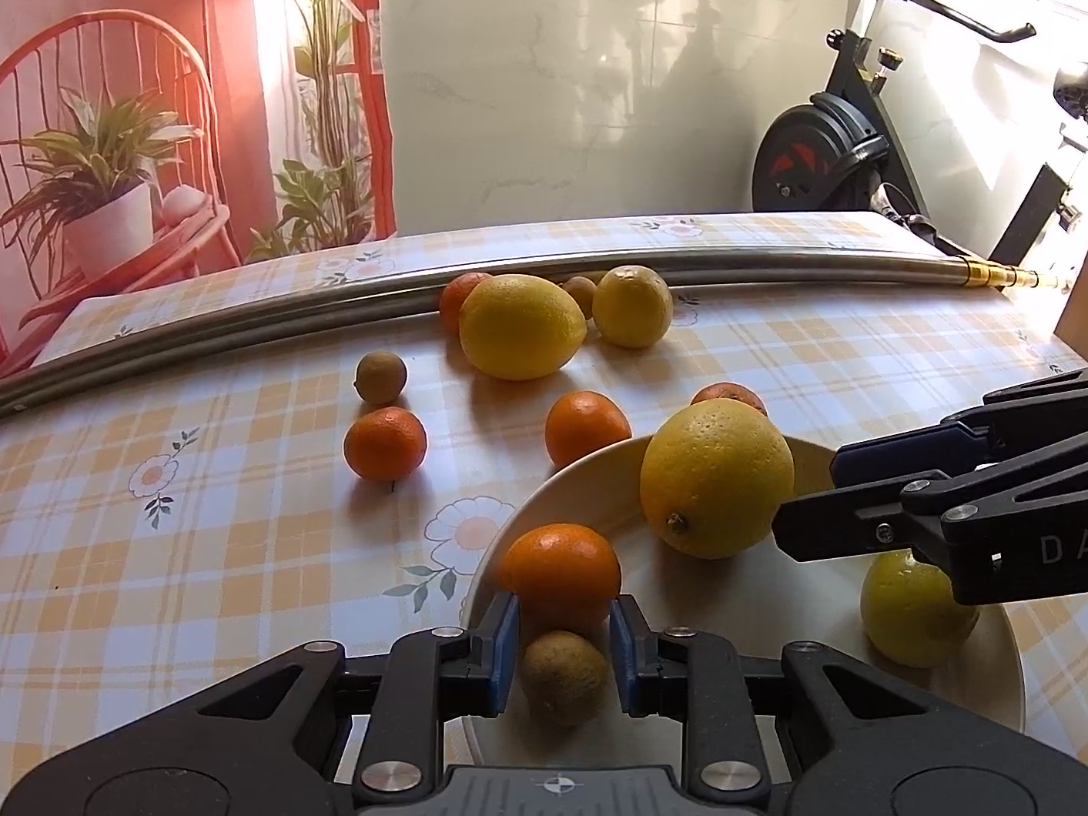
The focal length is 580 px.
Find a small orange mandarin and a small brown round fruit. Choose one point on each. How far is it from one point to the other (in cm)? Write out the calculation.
Small orange mandarin: at (562, 574), depth ~ 16.7 cm
Small brown round fruit: at (564, 678), depth ~ 15.4 cm
Offset across the image ~ 2.8 cm
Depth offset = 16.7 - 15.4 = 1.3 cm
Straight-line distance = sqrt(offset across the image**2 + depth offset**2) = sqrt(2.8**2 + 1.3**2) = 3.1 cm
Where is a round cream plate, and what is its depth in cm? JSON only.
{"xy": [764, 643], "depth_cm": 18.8}
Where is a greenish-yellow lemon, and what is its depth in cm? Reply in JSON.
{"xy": [911, 613], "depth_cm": 16.0}
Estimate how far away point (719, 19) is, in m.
1.113
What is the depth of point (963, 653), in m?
0.170
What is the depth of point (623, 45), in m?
1.129
